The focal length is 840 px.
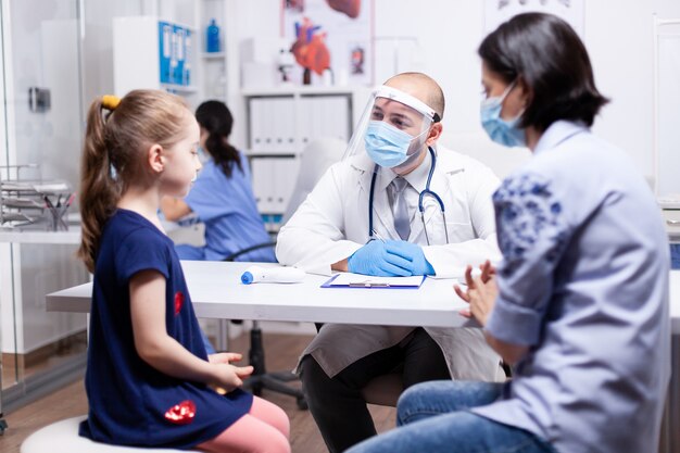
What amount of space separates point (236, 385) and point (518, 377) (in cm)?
55

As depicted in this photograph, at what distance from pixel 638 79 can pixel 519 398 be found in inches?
134

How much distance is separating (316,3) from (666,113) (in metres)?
2.05

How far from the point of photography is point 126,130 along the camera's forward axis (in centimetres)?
152

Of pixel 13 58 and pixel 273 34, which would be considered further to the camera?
pixel 273 34

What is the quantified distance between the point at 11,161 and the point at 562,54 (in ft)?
8.66

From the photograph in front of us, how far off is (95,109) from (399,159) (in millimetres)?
850

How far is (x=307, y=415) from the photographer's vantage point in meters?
3.19

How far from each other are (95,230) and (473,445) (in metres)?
0.77

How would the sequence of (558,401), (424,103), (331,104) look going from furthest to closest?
(331,104), (424,103), (558,401)

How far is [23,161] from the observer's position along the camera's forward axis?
3434 mm

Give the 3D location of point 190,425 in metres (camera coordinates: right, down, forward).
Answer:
(-0.25, 0.34, 1.42)

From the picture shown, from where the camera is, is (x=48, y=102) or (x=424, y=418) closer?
(x=424, y=418)

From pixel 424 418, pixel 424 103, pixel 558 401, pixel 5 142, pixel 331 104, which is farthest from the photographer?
pixel 331 104

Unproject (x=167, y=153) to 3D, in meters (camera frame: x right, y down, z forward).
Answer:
(-0.32, -0.13, 1.55)

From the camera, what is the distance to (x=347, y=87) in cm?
436

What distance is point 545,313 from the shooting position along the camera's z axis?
3.98ft

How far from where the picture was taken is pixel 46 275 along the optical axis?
3.61 metres

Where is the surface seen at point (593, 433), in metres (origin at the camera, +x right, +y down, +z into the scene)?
(0.35, 0.29, 1.16)

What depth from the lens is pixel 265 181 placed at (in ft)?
14.8

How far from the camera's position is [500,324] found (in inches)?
47.6

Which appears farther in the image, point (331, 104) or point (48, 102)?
point (331, 104)

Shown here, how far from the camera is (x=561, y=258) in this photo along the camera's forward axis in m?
1.18
